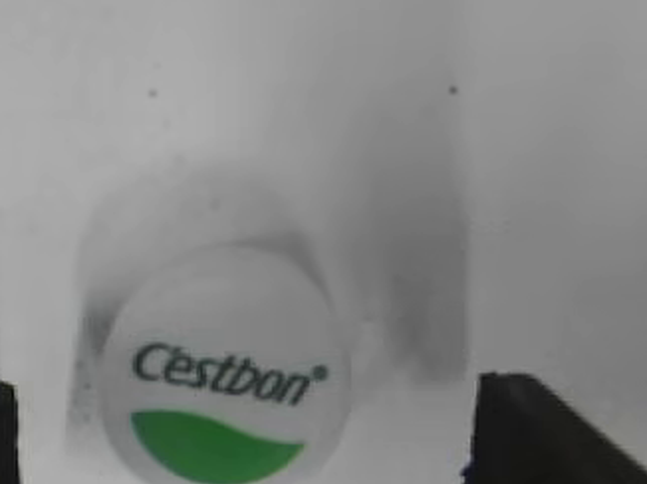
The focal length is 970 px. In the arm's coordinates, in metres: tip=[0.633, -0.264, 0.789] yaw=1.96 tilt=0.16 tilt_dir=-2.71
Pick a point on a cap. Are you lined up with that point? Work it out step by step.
Cap: pixel (221, 375)
Where the gripper would land: (251, 453)
Error right in the picture ≈ -0.003 m
Error up in the picture ≈ 0.014 m
Picture right, in the arm's axes = (cos(yaw), sin(yaw)) = (cos(1.96), sin(1.96)) = (-0.379, 0.925)
Picture up, in the arm's axes = (-sin(yaw), cos(yaw)) = (-0.925, -0.379)
Move = error right * picture right + error up * picture up = -0.003 * (-0.379, 0.925) + 0.014 * (-0.925, -0.379) = (-0.012, -0.008) m
Target = tip + move = (0.633, -0.264) + (-0.012, -0.008) = (0.621, -0.272) m
Length of the move = sqrt((-0.012)^2 + (-0.008)^2) = 0.014 m
Lined up (within 0.02 m)? 0.014 < 0.02, so yes
